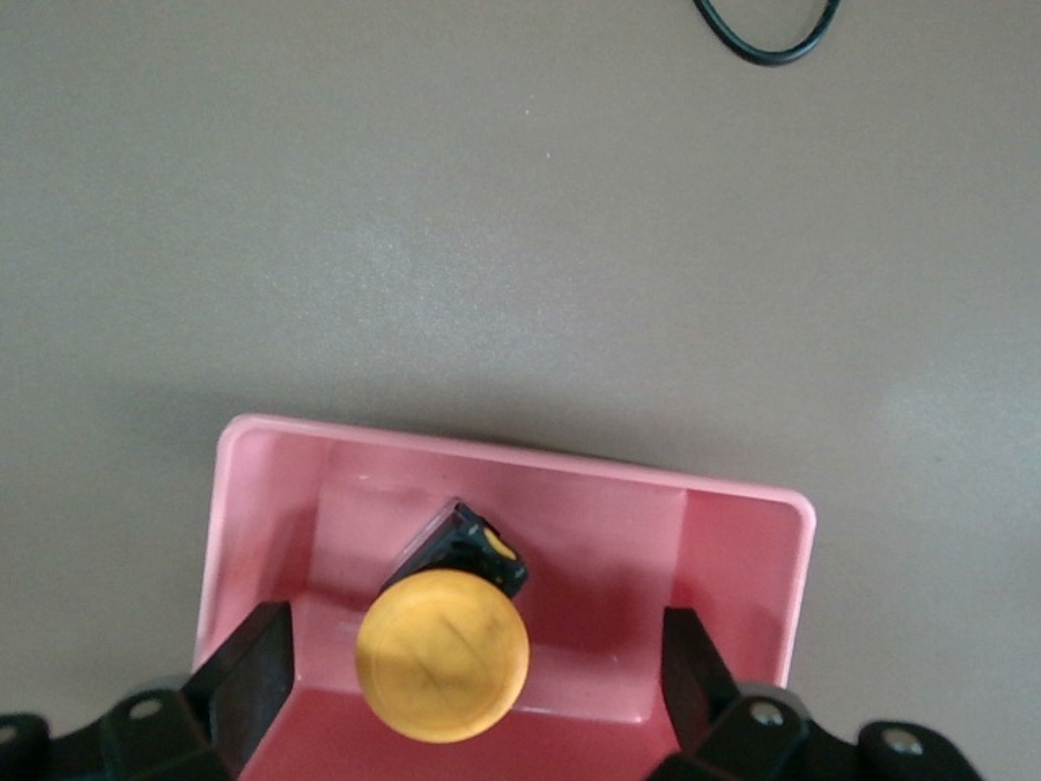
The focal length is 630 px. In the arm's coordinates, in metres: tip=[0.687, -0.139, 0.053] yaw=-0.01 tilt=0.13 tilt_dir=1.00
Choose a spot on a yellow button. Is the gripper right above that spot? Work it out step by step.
Yellow button: pixel (443, 638)
Spot straight below the gripper: (483, 622)
Error right in the image ≈ -0.009 m
Error up in the image ≈ 0.005 m (measured in the arm's xy plane; from this camera angle, the point appears below the landing spot)
Image right, in the arm's axes = (cos(yaw), sin(yaw)) = (cos(-0.01), sin(-0.01)) = (1.000, -0.010)
Image up, in the arm's axes = (-sin(yaw), cos(yaw)) = (0.010, 1.000)
Move = error right × image right + error up × image up = -0.009 × (1.000, -0.010) + 0.005 × (0.010, 1.000) = (-0.009, 0.005) m
Goal = tip + move = (0.687, -0.139) + (-0.009, 0.005) = (0.678, -0.134) m
Length of the move = √((-0.009)² + 0.005²) = 0.010 m
Lined up (within 0.02 m)? 0.010 < 0.02, so yes
